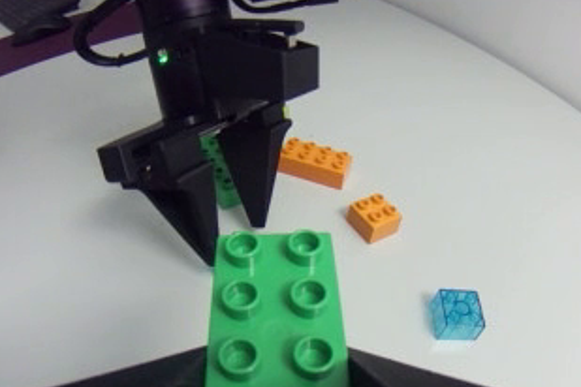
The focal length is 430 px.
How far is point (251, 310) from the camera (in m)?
0.102
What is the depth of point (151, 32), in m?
0.218
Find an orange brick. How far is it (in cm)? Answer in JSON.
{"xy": [373, 216], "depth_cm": 32.8}
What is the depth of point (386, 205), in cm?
33.5
